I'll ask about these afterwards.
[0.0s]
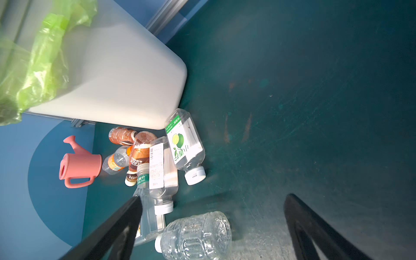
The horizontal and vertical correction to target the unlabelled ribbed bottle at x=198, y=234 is 0.016m to the left and 0.161m down.
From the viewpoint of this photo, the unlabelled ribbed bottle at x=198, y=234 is 0.225m away.
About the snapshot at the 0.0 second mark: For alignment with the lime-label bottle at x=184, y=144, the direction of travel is left.
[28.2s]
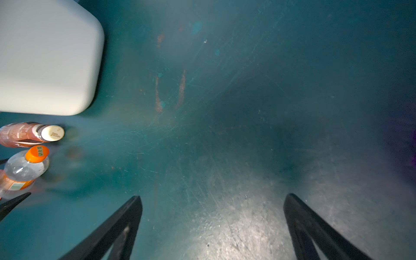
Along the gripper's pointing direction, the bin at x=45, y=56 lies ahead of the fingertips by 0.173m.
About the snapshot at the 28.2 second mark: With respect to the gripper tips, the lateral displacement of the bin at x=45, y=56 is 0.241m to the left.
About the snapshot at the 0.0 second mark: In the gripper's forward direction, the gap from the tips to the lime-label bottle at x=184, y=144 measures 0.190m.
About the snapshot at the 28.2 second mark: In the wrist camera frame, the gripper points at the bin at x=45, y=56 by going up.
